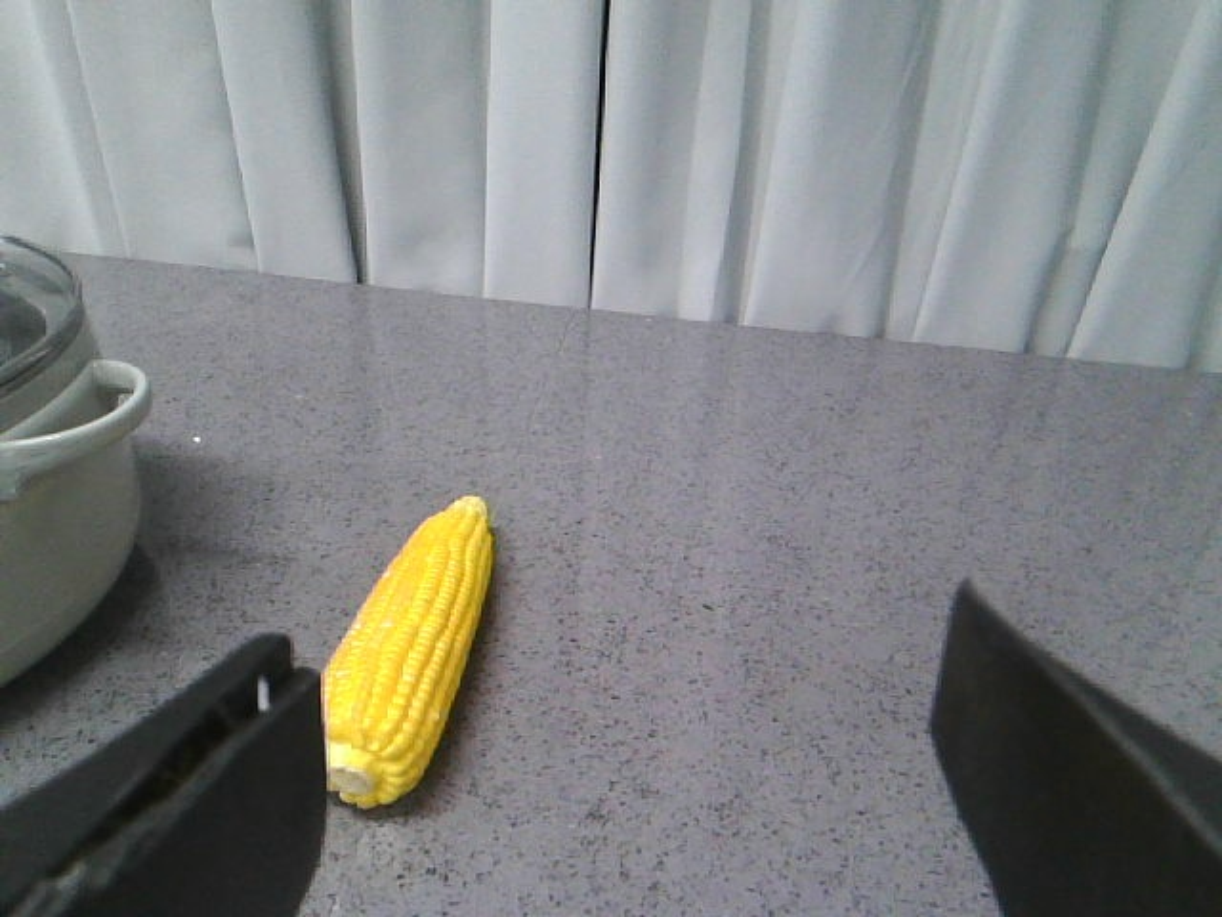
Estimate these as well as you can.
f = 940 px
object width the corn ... 5 cm
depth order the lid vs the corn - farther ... The lid
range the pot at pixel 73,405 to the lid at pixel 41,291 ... 8 cm
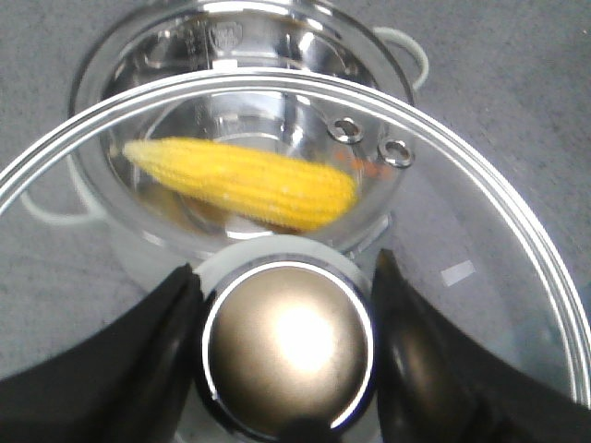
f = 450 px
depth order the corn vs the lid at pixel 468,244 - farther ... The lid
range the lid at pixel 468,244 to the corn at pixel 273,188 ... 24 cm
